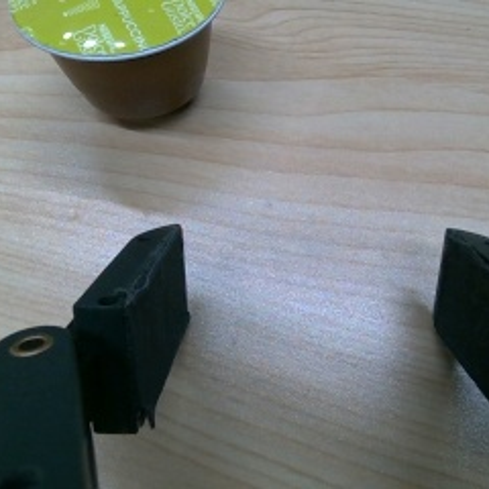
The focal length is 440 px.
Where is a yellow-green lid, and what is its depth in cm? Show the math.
Pixel: (84, 29)
Endpoints: (19, 29), (200, 29)
Span in pixels = 200 - 19 = 181 px
Physical span: about 4.2 cm
Depth = focal length * physical span / span in pixels = 440 * 4.2 / 181 = 10.2 cm
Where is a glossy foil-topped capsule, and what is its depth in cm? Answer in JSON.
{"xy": [125, 45], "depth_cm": 10.0}
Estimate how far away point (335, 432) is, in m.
0.095
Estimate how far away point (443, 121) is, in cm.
14.0
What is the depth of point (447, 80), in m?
0.149
